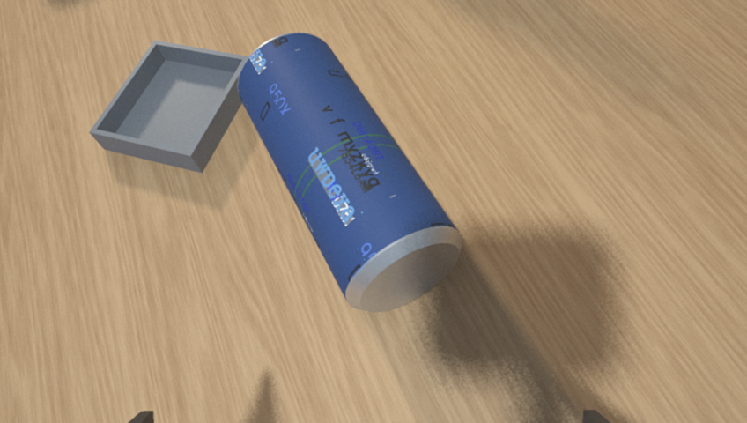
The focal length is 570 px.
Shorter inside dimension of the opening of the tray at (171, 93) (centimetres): 6 centimeters
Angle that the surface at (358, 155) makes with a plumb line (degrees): 81°
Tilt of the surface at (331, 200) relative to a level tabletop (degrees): 32°
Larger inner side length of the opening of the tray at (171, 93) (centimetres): 6 centimeters
